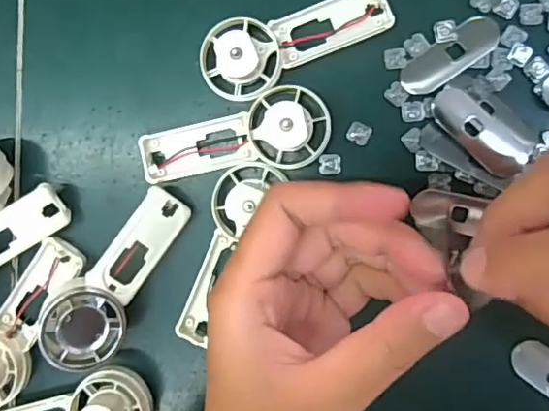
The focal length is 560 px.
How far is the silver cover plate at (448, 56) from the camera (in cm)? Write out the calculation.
Endpoints: (404, 90), (496, 23)
Actual span ≈ 5.4 cm
Apparent span = sqrt((496 - 404)^2 + (90 - 23)^2) = 114 px
Depth = focal length * actual span / apparent span = 560 * 5.4 / 114 = 26.5 cm
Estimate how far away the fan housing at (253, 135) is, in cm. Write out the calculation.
Endpoints: (141, 156), (330, 119)
Actual span ≈ 9.3 cm
Apparent span = sqrt((330 - 141)^2 + (156 - 119)^2) = 193 px
Depth = focal length * actual span / apparent span = 560 * 9.3 / 193 = 27.0 cm
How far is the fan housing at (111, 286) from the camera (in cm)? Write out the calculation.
Endpoints: (189, 206), (46, 362)
Actual span ≈ 10.3 cm
Apparent span = sqrt((189 - 46)^2 + (362 - 206)^2) = 212 px
Depth = focal length * actual span / apparent span = 560 * 10.3 / 212 = 27.2 cm
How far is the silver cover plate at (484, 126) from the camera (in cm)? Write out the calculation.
Endpoints: (443, 88), (525, 166)
Actual span ≈ 5.3 cm
Apparent span = sqrt((525 - 443)^2 + (166 - 88)^2) = 113 px
Depth = focal length * actual span / apparent span = 560 * 5.3 / 113 = 26.3 cm
